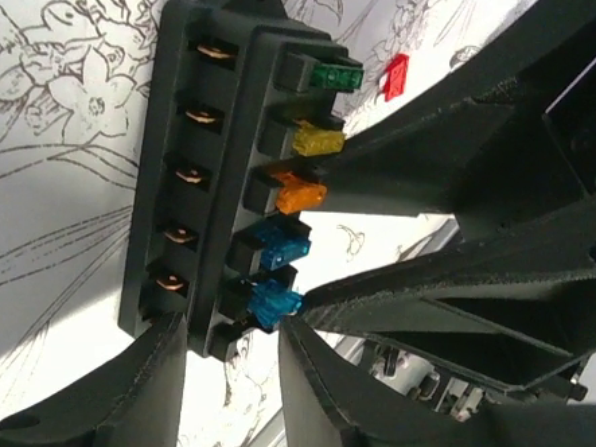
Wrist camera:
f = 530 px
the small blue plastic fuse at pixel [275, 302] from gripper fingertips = 19 millimetres
